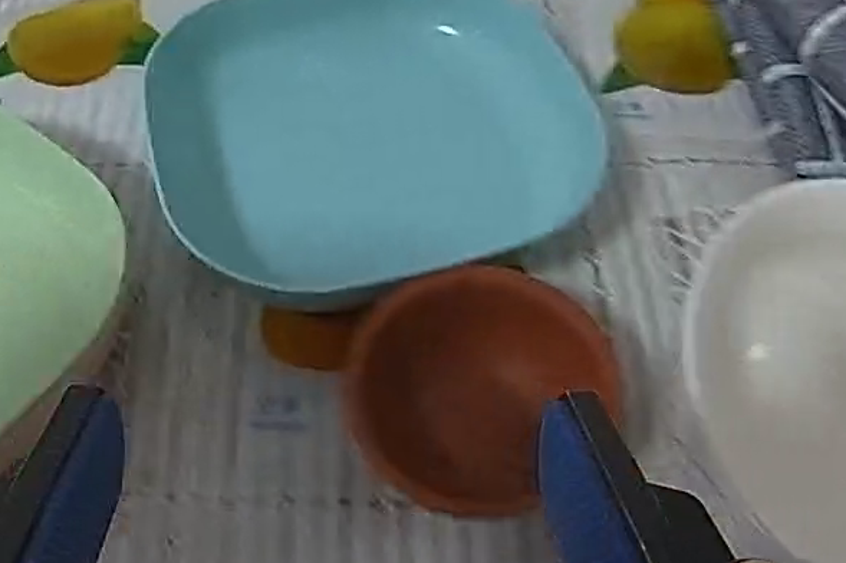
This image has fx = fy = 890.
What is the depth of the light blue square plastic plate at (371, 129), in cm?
29.8
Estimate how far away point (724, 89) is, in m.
0.330
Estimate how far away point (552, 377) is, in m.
0.230
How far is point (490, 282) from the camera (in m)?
0.239
